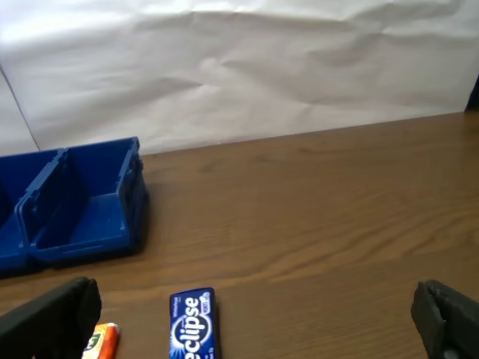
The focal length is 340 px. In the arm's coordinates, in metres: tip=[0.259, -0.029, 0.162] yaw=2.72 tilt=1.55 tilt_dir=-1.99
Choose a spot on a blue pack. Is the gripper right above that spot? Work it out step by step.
Blue pack: at (193, 319)
Going straight down, the gripper lands: below the image
Error right in the image ≈ -0.069 m
Error up in the image ≈ 0.106 m
Image right, in the arm's axes = (cos(yaw), sin(yaw)) = (cos(2.72), sin(2.72)) = (-0.912, 0.409)
Image up, in the arm's axes = (-sin(yaw), cos(yaw)) = (-0.409, -0.912)
Move = error right · image right + error up · image up = -0.069 · (-0.912, 0.409) + 0.106 · (-0.409, -0.912) = (0.020, -0.125) m
Goal = tip + move = (0.259, -0.029) + (0.020, -0.125) = (0.279, -0.154) m
Distance to move = √(0.020² + (-0.125)²) = 0.127 m
Lined up (within 0.02 m)? 0.127 ≥ 0.02, so no
